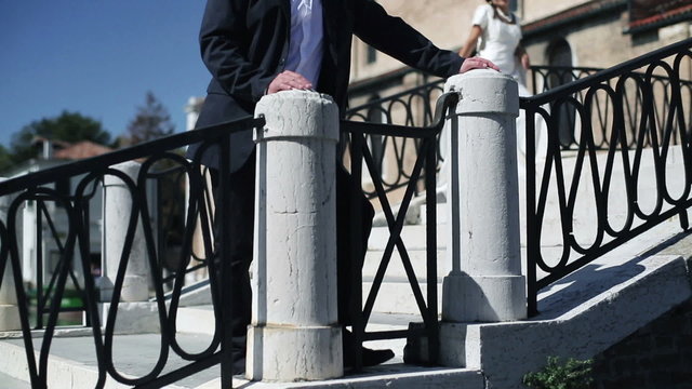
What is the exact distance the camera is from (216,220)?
3893mm

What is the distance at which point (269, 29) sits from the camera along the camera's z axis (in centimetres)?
407

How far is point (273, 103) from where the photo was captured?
3662mm

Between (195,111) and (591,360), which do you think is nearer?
(591,360)

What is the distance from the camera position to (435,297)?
4191 mm

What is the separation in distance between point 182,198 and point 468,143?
5065 mm

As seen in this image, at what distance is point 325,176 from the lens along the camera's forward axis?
368 cm

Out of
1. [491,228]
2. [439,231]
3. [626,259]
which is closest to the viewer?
[491,228]

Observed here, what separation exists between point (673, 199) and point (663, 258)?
3.61 ft

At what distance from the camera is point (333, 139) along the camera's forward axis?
3.72m

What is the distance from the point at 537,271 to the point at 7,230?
3440 millimetres

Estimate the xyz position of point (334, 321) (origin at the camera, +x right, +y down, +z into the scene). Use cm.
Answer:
(-5, 53, 372)

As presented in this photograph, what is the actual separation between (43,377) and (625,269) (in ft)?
10.00

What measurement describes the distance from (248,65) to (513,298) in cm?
164

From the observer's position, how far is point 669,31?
1627 cm

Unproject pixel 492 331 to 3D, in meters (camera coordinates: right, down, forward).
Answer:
(0.67, 0.63, 4.07)

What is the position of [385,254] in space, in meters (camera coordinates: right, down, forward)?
(0.18, 0.27, 4.04)

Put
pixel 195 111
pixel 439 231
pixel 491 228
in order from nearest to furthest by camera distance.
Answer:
1. pixel 491 228
2. pixel 439 231
3. pixel 195 111

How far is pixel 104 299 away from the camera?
23.7 feet

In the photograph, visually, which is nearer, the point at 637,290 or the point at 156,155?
the point at 156,155

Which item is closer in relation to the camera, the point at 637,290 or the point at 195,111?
the point at 637,290

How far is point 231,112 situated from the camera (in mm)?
4059

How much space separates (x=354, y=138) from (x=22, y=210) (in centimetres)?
349
